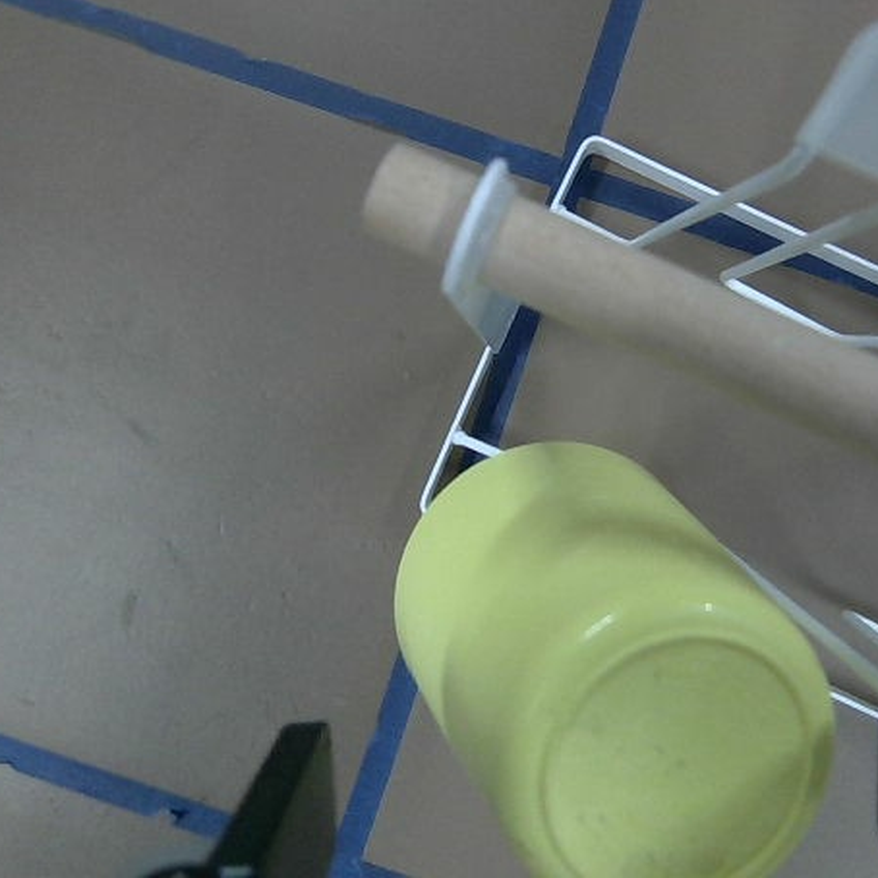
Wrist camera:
Operator: With the gripper at the image centre, which of its sides is more likely to bump the wooden dowel, right or left?
Robot: right
Operator: Pulling the wooden dowel to centre it in the picture: is the trailing edge its left or right side?
Robot: right
